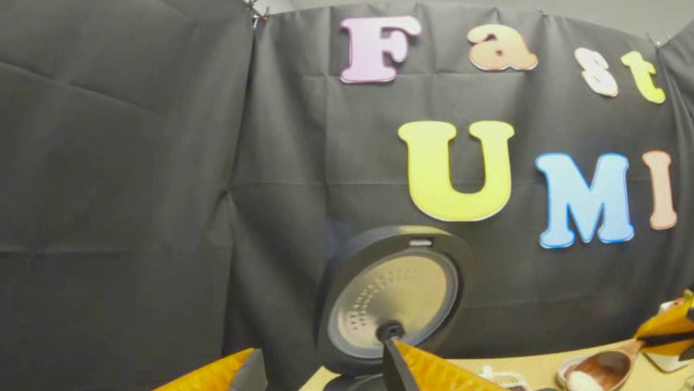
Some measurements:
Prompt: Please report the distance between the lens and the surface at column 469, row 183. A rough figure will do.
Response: 85 cm

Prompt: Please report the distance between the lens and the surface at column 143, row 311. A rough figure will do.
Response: 59 cm

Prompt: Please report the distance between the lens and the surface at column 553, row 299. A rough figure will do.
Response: 74 cm

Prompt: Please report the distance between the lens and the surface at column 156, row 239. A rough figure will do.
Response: 67 cm

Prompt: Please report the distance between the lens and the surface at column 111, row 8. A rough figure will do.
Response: 49 cm

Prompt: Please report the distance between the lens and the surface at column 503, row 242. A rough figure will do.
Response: 81 cm

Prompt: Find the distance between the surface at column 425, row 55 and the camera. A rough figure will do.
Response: 97 cm

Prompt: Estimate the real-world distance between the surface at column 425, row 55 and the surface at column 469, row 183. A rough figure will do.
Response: 53 cm

